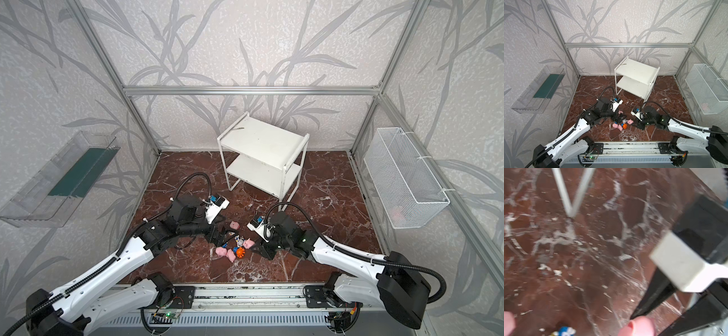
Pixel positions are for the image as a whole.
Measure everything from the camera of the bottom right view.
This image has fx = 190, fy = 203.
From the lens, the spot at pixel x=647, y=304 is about 20 cm away.
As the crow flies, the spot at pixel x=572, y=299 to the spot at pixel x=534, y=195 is 19 cm.
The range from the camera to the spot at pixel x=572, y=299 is 29 cm.
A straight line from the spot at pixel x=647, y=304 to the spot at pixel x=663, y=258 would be 9 cm long.
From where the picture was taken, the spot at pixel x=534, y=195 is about 33 cm away.
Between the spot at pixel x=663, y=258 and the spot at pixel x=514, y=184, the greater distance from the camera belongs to the spot at pixel x=514, y=184.
